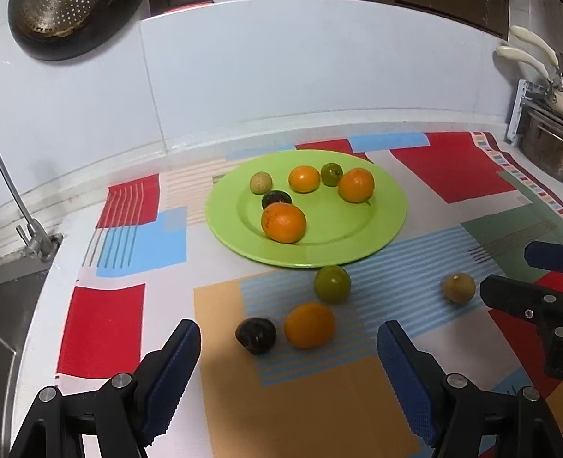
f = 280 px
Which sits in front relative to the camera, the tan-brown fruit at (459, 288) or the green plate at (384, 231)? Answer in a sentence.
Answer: Between the tan-brown fruit at (459, 288) and the green plate at (384, 231), the one more in the foreground is the tan-brown fruit.
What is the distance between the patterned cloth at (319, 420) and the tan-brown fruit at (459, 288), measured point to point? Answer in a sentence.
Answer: The estimated distance from the tan-brown fruit at (459, 288) to the patterned cloth at (319, 420) is 14.7 cm.
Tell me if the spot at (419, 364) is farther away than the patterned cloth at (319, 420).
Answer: No.
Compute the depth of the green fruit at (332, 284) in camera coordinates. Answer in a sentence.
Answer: The distance between the lens and the green fruit at (332, 284) is 20.6 cm.
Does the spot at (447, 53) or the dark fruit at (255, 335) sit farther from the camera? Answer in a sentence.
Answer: Looking at the spot at (447, 53) and the dark fruit at (255, 335), the one further back is the spot at (447, 53).
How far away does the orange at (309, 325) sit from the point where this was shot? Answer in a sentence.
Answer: Relative to the camera, the orange at (309, 325) sits at a depth of 17.6 cm.
